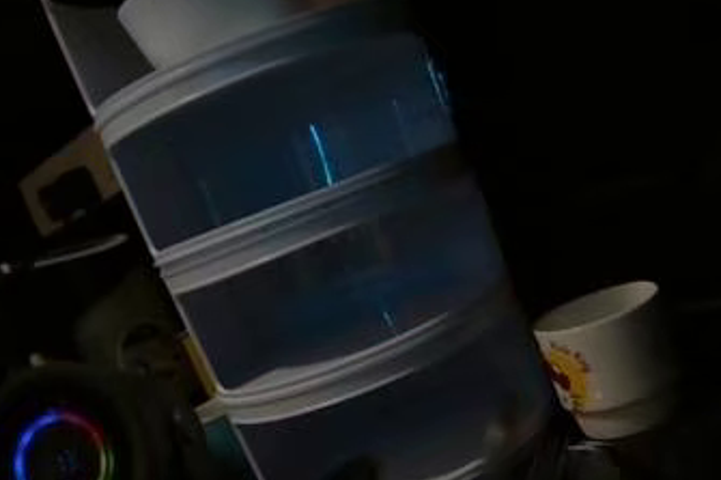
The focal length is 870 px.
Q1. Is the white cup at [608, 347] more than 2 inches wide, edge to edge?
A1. yes

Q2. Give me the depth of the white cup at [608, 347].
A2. around 21.4 inches

